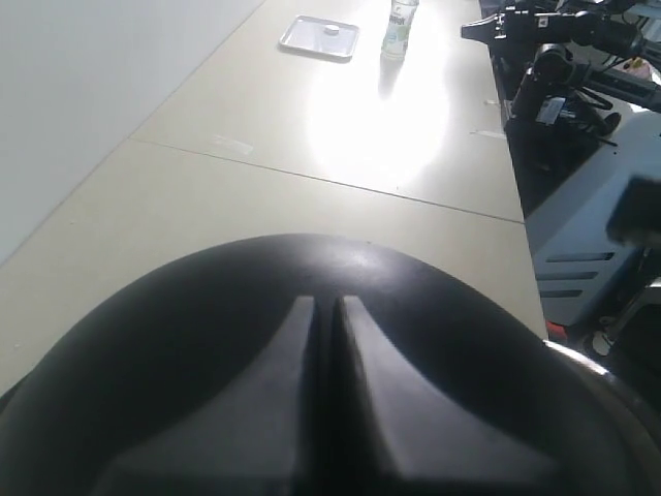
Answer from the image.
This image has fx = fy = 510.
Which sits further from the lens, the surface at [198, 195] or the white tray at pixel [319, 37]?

The white tray at pixel [319, 37]

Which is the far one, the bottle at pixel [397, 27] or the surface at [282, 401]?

The bottle at pixel [397, 27]

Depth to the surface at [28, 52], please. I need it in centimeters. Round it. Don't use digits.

Fifty-seven centimetres

